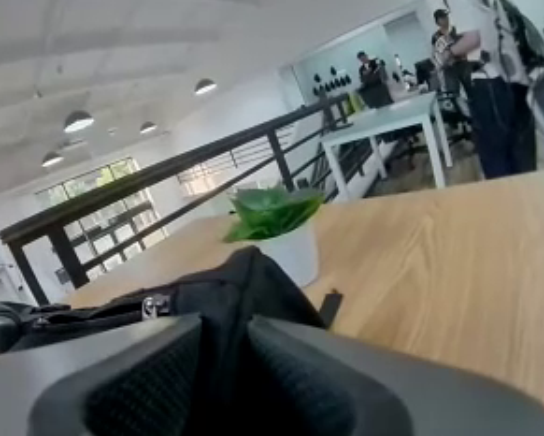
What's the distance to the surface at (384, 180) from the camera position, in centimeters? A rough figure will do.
About 292 centimeters.
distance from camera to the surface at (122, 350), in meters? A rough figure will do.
About 0.07 meters.
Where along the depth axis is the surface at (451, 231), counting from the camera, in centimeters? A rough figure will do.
About 41 centimeters.
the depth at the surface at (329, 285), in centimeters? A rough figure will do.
About 41 centimeters.
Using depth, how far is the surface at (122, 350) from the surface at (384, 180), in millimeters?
About 3127 millimeters.
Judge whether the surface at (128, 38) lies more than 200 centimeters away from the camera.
Yes.
